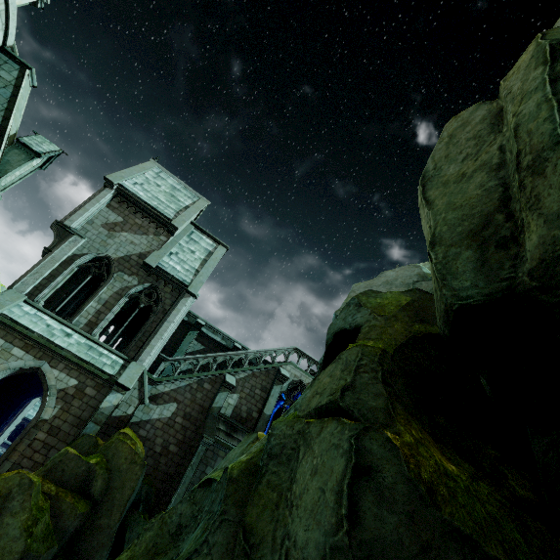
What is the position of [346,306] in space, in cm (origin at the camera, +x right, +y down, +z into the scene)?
(164, 65, 776)

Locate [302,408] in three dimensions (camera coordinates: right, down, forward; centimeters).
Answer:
(37, 210, 518)

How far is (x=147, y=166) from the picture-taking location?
2370cm

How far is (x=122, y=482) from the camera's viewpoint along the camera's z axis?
12.1 metres

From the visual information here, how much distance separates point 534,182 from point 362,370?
3.26m

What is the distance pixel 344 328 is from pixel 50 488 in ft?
36.4

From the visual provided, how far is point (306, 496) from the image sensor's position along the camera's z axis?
3573 millimetres

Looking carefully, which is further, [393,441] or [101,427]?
[101,427]

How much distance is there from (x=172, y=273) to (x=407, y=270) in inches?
543

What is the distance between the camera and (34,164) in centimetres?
1403

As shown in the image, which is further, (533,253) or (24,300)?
(24,300)

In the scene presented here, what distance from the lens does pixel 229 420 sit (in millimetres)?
18639

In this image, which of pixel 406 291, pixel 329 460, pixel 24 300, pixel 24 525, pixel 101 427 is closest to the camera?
pixel 329 460

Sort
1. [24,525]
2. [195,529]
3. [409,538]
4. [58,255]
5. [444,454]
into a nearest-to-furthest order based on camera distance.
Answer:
1. [409,538]
2. [444,454]
3. [195,529]
4. [24,525]
5. [58,255]

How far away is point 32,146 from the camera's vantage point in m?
13.7

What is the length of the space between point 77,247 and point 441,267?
1948cm

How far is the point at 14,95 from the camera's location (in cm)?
1390

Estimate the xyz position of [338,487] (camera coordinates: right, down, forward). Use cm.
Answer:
(59, 210, 320)

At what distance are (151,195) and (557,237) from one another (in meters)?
22.7

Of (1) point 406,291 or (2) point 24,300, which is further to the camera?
(2) point 24,300

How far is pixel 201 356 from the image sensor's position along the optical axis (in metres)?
19.5

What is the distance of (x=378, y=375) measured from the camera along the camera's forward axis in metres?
4.69

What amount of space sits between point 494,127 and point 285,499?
6.82 m
